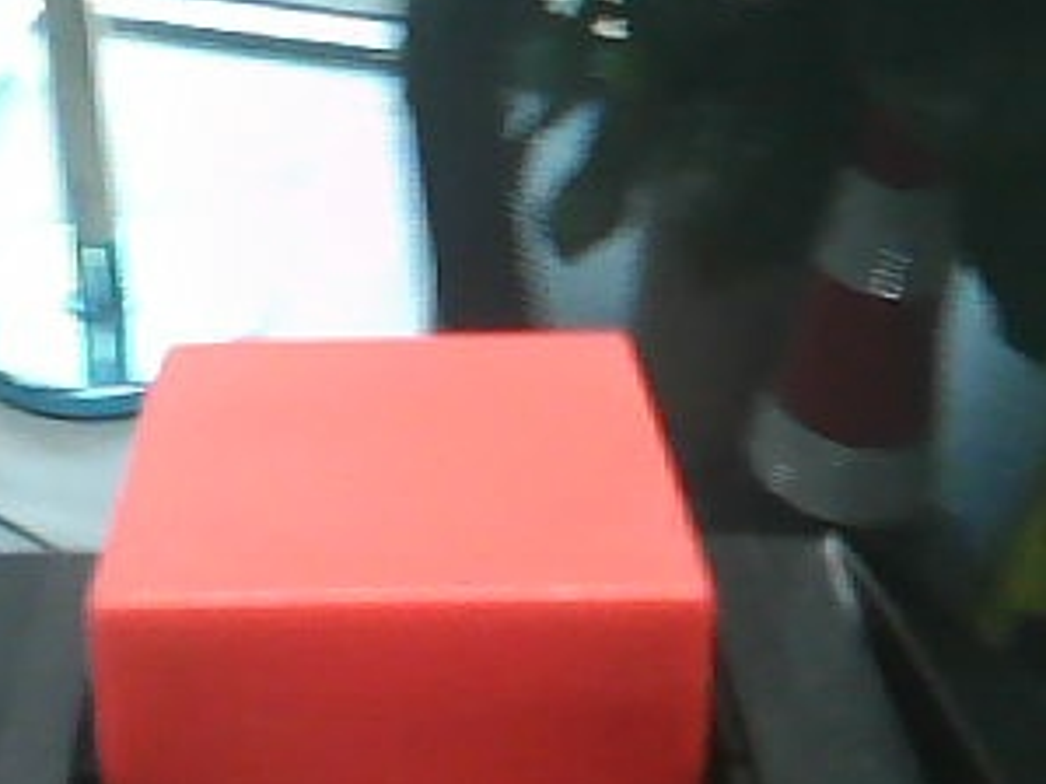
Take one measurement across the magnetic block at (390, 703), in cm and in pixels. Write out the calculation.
Real span ≈ 3.4 cm
Opposite edges: (96, 703), (715, 703)
Span in the image = 715 − 96 = 619 px
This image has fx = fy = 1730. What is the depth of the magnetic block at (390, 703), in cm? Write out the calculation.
Depth = focal length × real span ÷ span in the image = 1730 × 3.4 ÷ 619 = 9.5 cm
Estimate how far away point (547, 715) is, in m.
0.095
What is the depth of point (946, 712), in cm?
9.1
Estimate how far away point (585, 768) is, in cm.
9.6
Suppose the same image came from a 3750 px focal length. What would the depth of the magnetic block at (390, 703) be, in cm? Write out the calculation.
Depth = focal length × real span ÷ span in the image = 3750 × 3.4 ÷ 619 = 20.6 cm
